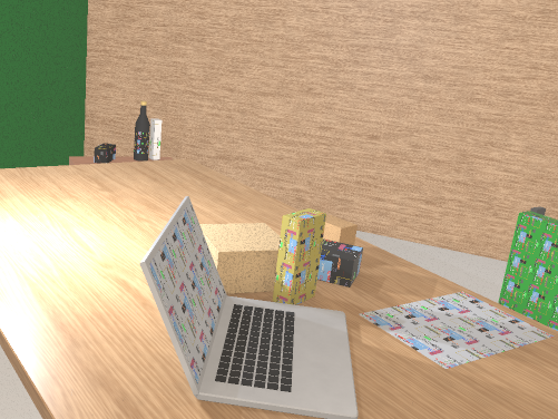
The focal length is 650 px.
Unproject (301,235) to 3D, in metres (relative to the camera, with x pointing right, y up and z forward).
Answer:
(0.040, -0.048, 1.197)

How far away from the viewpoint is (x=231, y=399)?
2.964 ft

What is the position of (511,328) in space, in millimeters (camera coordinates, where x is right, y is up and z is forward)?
(437, -224, 1271)

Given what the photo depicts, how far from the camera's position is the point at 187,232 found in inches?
42.96

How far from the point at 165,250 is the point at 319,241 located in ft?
1.284

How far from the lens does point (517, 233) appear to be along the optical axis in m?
2.609

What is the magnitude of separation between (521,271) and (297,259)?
1670 millimetres

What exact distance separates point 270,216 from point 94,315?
29.51 inches

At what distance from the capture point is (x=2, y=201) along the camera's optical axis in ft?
5.372

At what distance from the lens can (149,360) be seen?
0.990 m

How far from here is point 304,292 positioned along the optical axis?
126.2 centimetres

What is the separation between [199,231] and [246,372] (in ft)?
0.992

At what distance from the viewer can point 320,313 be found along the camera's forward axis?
1199 mm

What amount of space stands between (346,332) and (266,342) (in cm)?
15.6

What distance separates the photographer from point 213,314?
1092mm

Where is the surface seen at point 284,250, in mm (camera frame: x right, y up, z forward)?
(10, -76, 1215)

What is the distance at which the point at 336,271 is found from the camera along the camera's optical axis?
1365mm

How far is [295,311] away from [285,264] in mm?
89
